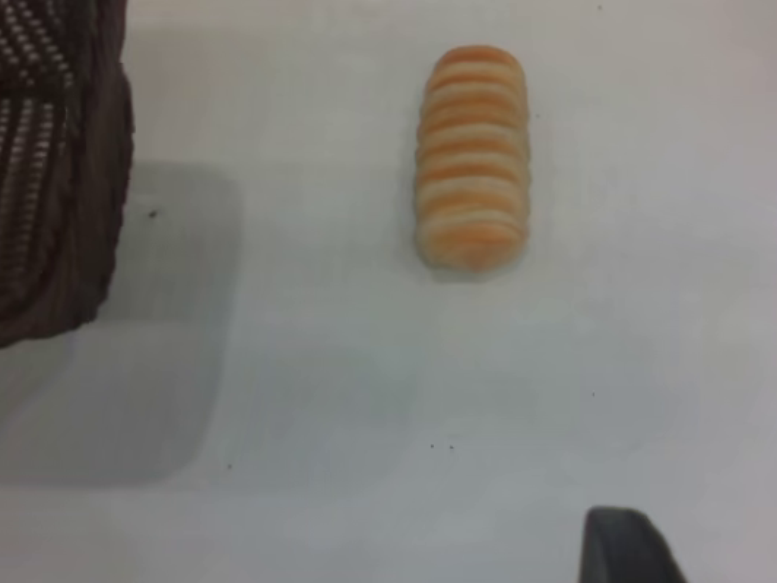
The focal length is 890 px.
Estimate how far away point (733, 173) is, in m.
0.517
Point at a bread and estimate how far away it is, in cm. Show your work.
Position in the image: (475, 158)
Endpoints: (472, 46), (472, 272)
Span in the image = 272 − 46 = 226 px
Physical span ≈ 12.8 cm
Depth = focal length × physical span ÷ span in the image = 890 × 12.8 ÷ 226 = 50.4 cm
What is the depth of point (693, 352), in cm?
46.8
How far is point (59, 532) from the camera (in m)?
0.461
